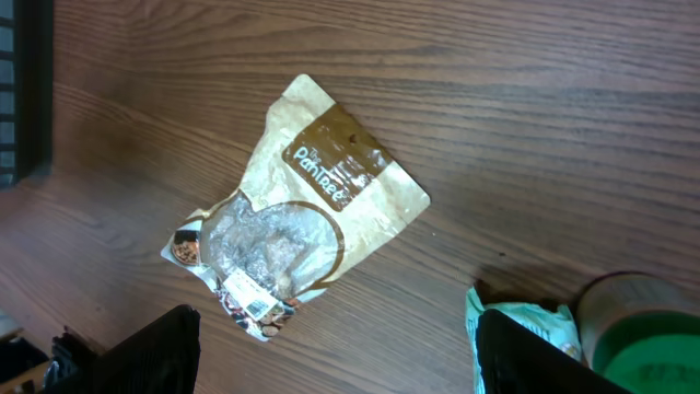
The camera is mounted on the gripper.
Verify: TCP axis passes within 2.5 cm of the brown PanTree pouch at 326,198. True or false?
false
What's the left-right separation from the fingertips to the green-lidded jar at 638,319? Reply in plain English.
14.6 cm to the right.
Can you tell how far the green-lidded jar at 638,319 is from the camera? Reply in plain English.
It's 17.6 cm away.
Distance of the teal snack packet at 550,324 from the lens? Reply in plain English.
Somewhere near 22.0 cm.
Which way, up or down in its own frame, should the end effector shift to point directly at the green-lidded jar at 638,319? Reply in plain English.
In gripper coordinates, the vertical direction toward the green-lidded jar at 638,319 is down.
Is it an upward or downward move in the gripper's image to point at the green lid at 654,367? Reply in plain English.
Should be down.
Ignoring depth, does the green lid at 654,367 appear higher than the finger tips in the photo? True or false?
False.
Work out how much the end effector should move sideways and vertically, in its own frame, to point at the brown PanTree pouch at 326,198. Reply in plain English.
Go 1.8 cm to the left and 5.4 cm down.
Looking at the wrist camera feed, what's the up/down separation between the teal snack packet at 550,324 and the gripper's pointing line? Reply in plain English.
Just 9.4 cm down.
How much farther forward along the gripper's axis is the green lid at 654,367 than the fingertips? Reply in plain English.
Still 4.3 cm.
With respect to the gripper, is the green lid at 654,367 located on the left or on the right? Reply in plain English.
Right, no doubt.
